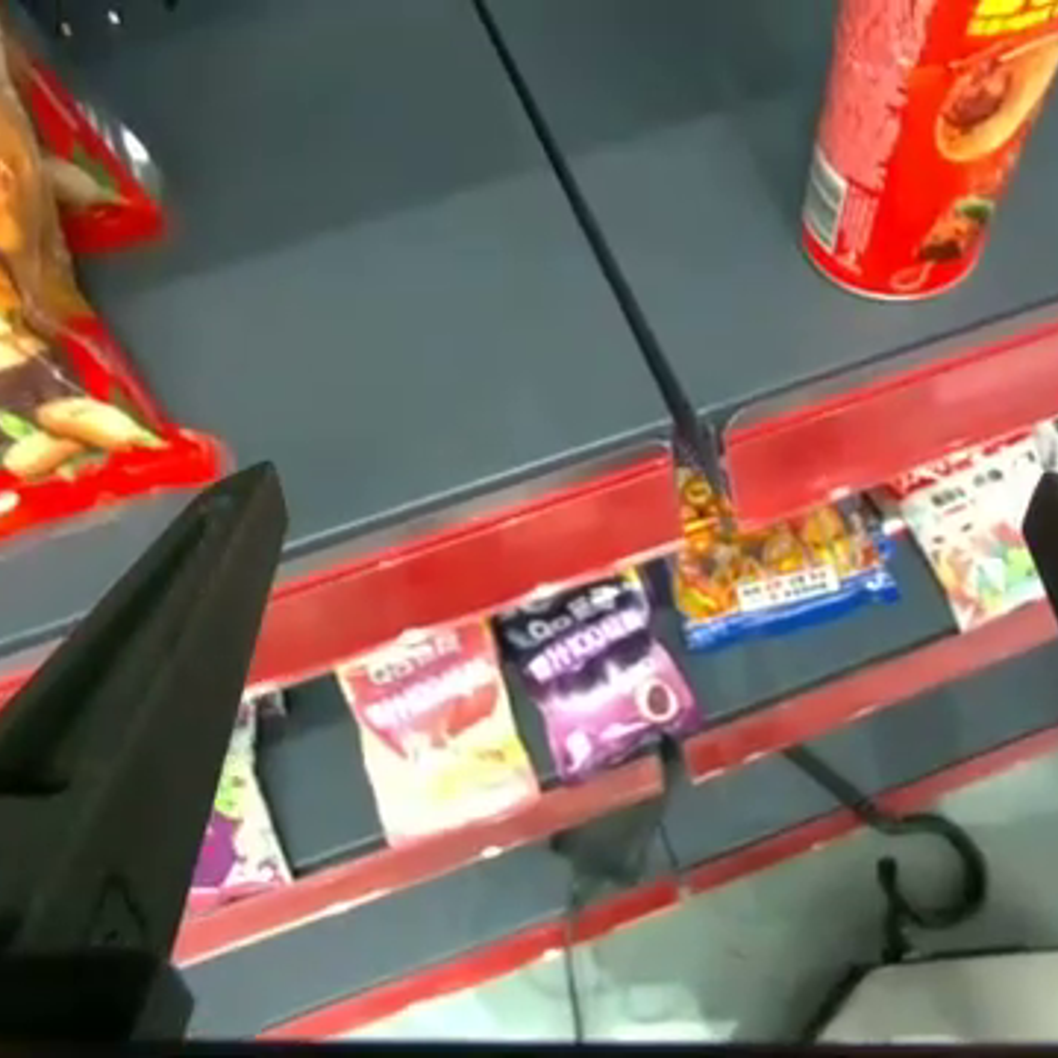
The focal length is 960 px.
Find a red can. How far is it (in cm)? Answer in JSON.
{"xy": [947, 63], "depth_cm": 26.5}
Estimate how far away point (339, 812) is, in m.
0.69
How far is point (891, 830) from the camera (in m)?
1.08
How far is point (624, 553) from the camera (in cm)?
34.5
